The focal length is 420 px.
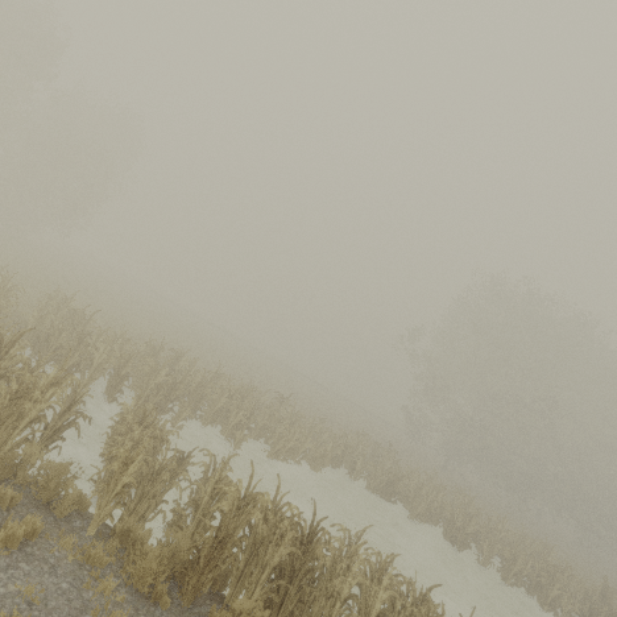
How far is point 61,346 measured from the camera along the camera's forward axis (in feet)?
41.5

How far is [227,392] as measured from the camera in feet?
55.9

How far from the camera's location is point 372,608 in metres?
8.28

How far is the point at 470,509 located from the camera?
71.8 feet

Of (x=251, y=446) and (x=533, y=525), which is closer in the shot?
(x=251, y=446)

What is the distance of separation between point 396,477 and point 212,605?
15395 millimetres

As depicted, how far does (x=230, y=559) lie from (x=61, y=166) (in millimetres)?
34926

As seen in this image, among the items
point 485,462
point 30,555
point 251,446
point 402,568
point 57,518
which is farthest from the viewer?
point 485,462

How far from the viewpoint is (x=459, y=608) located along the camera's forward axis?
49.0 ft

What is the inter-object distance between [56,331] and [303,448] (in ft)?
34.7

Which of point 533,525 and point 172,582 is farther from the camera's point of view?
point 533,525

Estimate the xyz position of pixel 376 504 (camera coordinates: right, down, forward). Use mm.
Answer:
(3009, 8878, 20785)

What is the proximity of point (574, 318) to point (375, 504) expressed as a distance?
25794mm

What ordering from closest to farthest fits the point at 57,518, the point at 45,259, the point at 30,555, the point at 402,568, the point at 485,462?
the point at 30,555 < the point at 57,518 < the point at 402,568 < the point at 45,259 < the point at 485,462

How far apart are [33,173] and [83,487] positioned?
32091 mm

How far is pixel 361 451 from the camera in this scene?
22.7 meters

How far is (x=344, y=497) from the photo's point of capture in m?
19.2

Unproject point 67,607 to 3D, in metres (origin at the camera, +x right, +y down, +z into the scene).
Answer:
(-3.01, 3.67, 5.42)

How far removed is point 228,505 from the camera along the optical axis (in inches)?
284

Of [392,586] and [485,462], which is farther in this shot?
[485,462]

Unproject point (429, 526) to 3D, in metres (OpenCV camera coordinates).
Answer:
(5.54, 10.09, 21.51)
